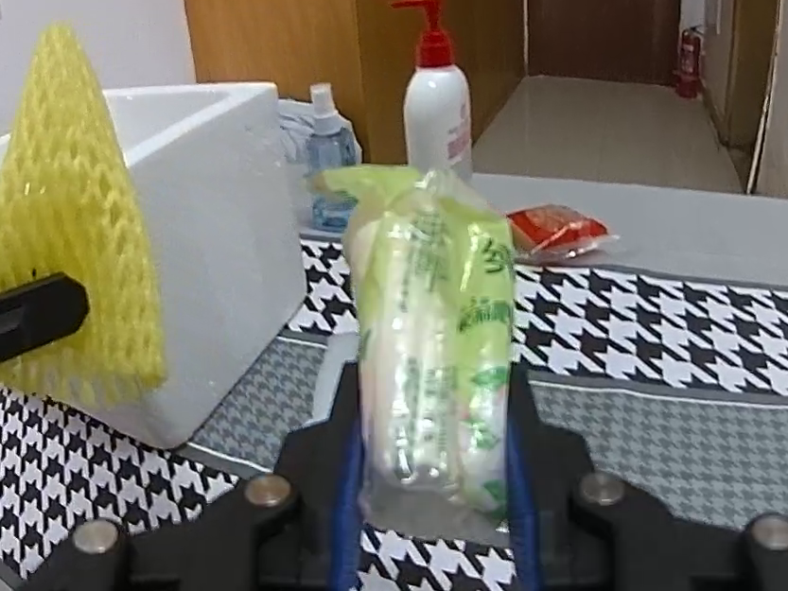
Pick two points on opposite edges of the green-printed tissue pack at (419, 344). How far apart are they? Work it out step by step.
Real size ≈ 3.0 cm
Opposite edges: (359, 354), (512, 329)
Size in the image = √((512 − 359)² + (354 − 329)²) = 155 px
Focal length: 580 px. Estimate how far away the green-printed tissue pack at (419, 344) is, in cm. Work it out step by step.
Depth = focal length × real size / size in the image = 580 × 3.0 / 155 = 11.2 cm
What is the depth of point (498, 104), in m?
3.21
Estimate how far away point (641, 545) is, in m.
0.07
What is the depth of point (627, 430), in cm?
29.0
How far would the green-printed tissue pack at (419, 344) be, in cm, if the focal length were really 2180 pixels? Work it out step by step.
Depth = focal length × real size / size in the image = 2180 × 3.0 / 155 = 42.2 cm
